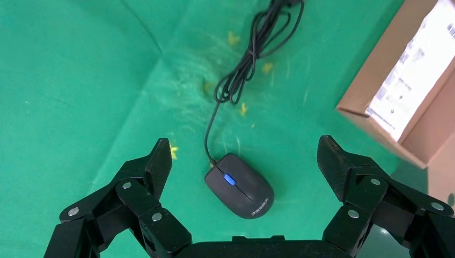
> What depth would a depth sensor at the camera report for the black mouse? Answer in a sentence.
The black mouse appears at a camera distance of 31.0 cm.
> Am I right that the black mouse is wider than 4 cm? (yes/no)
Yes
